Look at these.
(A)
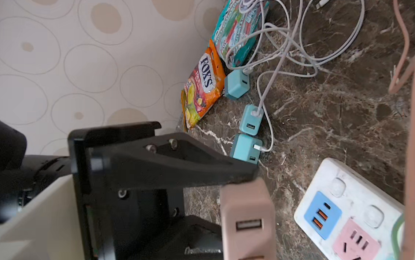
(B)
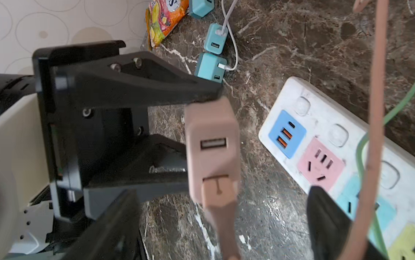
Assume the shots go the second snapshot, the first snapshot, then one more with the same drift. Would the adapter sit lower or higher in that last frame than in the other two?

lower

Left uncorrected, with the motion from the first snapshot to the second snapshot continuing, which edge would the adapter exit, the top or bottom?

top

